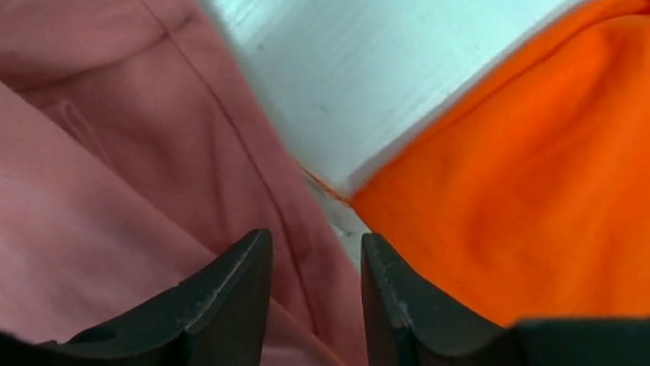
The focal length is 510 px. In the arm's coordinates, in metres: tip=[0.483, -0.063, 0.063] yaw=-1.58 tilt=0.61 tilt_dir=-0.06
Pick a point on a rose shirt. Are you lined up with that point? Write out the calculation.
Rose shirt: pixel (57, 190)
Spot straight below the gripper: (315, 217)
Offset right in the image: about -0.064 m
Offset up in the image: about 0.021 m
Image right, in the arm's axes = (cos(yaw), sin(yaw)) = (cos(-1.58), sin(-1.58)) = (-0.009, -1.000)
Image up, in the arm's axes = (-sin(yaw), cos(yaw)) = (1.000, -0.009)
Move = offset right * image right + offset up * image up = -0.064 * (-0.009, -1.000) + 0.021 * (1.000, -0.009) = (0.022, 0.064) m
Target = tip + move = (0.483, -0.063) + (0.022, 0.064) = (0.505, 0.001) m
Distance to move = sqrt(0.022^2 + 0.064^2) = 0.068 m
Lined up (within 0.02 m)? 0.068 >= 0.02, so no
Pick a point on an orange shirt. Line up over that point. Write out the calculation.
Orange shirt: pixel (574, 177)
Spot straight below the gripper: (315, 217)
Offset right in the image: about 0.091 m
Offset up in the image: about 0.011 m
Image right, in the arm's axes = (cos(yaw), sin(yaw)) = (cos(-1.58), sin(-1.58)) = (-0.009, -1.000)
Image up, in the arm's axes = (-sin(yaw), cos(yaw)) = (1.000, -0.009)
Move = offset right * image right + offset up * image up = 0.091 * (-0.009, -1.000) + 0.011 * (1.000, -0.009) = (0.010, -0.091) m
Target = tip + move = (0.483, -0.063) + (0.010, -0.091) = (0.493, -0.154) m
Distance to move = sqrt(0.010^2 + (-0.091)^2) = 0.092 m
Lined up before the move (within 0.02 m)? 0.092 >= 0.02, so no
